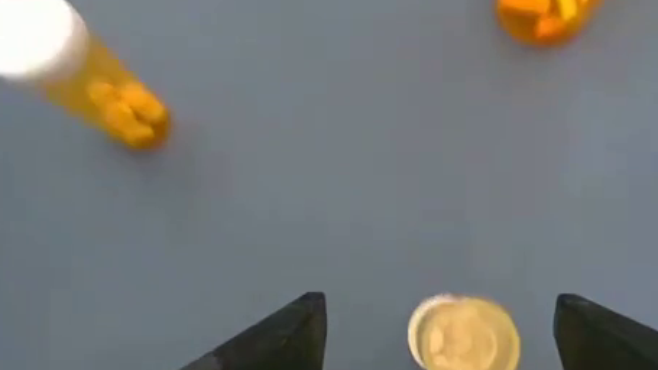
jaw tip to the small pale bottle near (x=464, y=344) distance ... 0.9 centimeters
